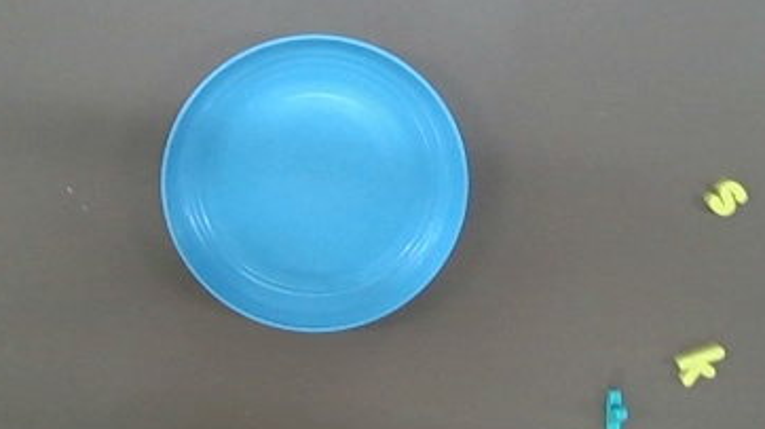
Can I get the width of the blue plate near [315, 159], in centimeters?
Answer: 19.7
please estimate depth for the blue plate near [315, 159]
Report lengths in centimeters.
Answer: 54.2
